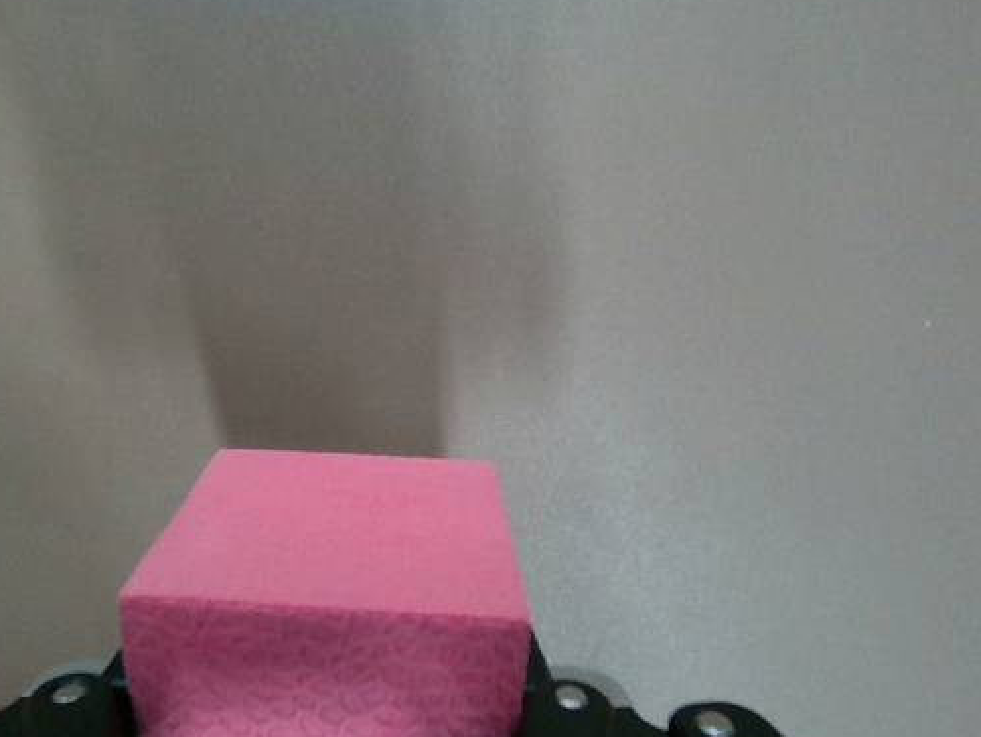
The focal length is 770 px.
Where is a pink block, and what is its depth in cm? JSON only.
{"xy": [326, 617], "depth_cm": 10.9}
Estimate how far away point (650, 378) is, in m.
0.215
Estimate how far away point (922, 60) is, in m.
0.193
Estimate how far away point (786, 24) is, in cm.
19.5
